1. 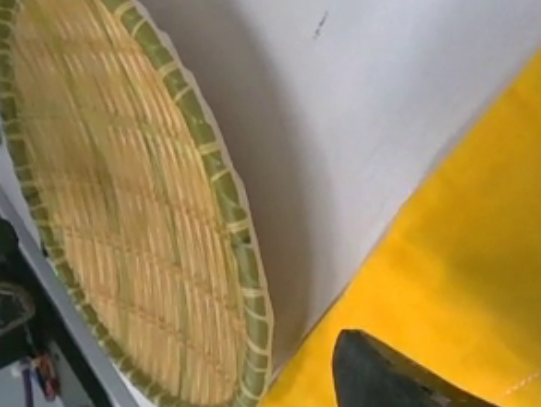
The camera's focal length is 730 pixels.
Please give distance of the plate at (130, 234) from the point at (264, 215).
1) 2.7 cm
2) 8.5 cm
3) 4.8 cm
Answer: 2
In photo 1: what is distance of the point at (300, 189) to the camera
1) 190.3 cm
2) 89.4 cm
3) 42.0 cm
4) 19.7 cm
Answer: 4
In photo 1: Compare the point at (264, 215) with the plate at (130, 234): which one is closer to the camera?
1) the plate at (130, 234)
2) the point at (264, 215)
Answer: 2
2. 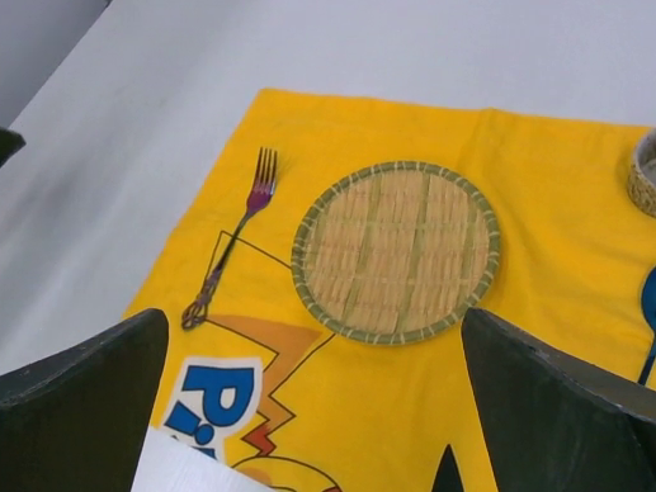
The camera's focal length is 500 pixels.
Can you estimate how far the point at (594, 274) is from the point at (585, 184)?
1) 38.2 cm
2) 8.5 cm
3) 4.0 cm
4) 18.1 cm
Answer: 2
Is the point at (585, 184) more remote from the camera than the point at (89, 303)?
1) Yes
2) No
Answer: 2
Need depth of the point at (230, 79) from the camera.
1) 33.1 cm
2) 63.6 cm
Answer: 2
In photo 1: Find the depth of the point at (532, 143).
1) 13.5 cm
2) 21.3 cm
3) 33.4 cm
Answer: 1
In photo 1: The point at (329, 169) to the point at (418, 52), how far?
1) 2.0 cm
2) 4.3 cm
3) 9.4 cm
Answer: 2
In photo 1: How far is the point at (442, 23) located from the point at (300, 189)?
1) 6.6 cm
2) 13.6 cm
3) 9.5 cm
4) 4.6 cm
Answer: 1
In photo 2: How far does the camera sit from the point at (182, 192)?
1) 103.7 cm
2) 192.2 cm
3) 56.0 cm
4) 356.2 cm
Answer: 3
